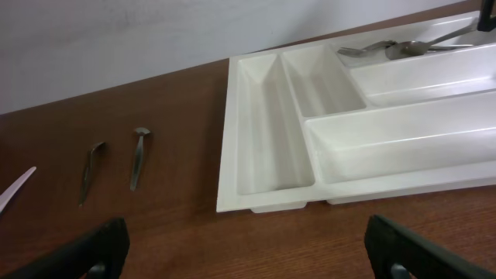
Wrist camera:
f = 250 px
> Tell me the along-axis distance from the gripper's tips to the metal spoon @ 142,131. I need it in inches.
12.0 in
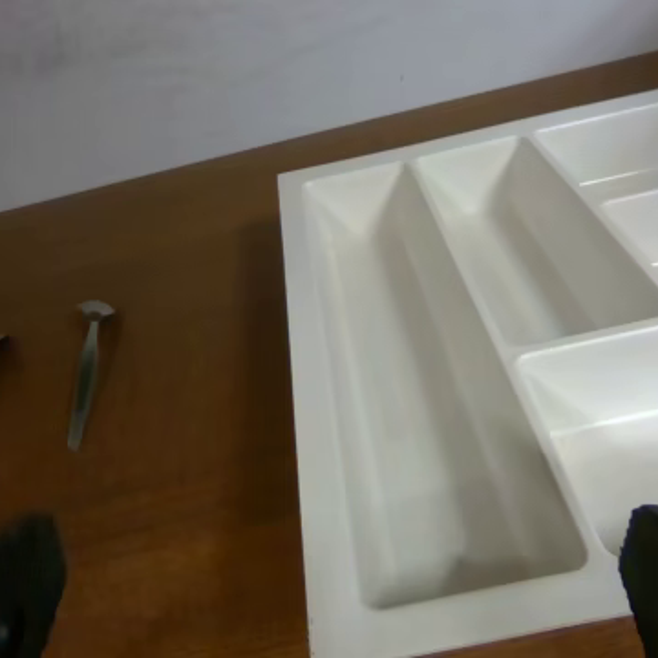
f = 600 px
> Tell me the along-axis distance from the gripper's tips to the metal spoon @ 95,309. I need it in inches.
12.5 in
